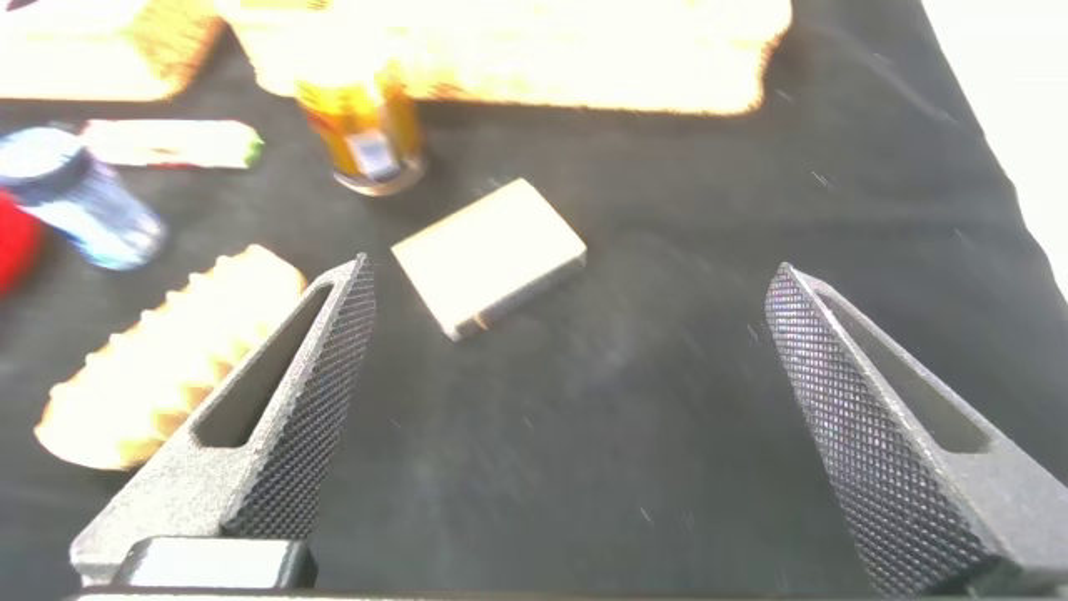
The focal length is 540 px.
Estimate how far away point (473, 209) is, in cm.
33.1
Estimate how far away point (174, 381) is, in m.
0.281
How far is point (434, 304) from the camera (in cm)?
30.1
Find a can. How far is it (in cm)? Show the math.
Position in the image: (357, 106)
Endpoints: (335, 62), (399, 189)
Size in pixels = √((399 − 335)² + (189 − 62)²) = 142 px
Real size ≈ 9.0 cm
Distance = focal length × real size ÷ size in pixels = 540 × 9.0 ÷ 142 = 34.2 cm
